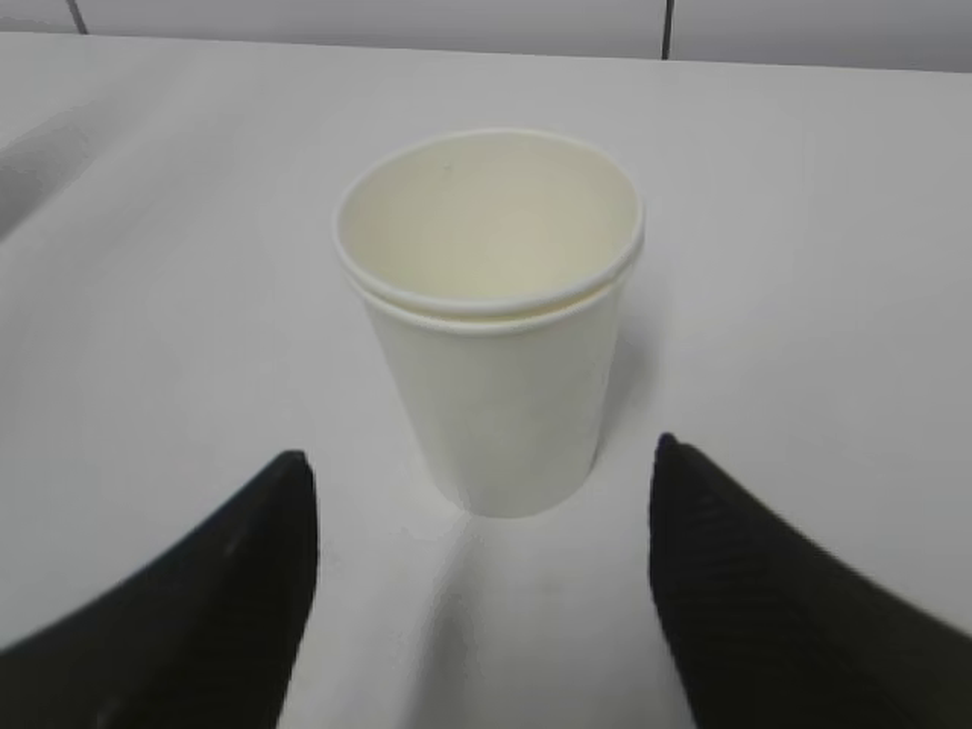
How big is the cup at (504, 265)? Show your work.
Actual span ≈ 10.2 cm
Endpoints: (450, 136), (589, 466)
Span in the image = √((589 - 450)² + (466 - 136)²) = 358 px
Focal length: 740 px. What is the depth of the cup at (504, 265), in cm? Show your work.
Depth = focal length · actual span / span in the image = 740 · 10.2 / 358 = 21.1 cm
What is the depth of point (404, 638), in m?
0.193
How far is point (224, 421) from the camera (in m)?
0.253
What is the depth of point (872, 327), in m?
0.262
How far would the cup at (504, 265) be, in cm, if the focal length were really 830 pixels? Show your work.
Depth = focal length · actual span / span in the image = 830 · 10.2 / 358 = 23.6 cm
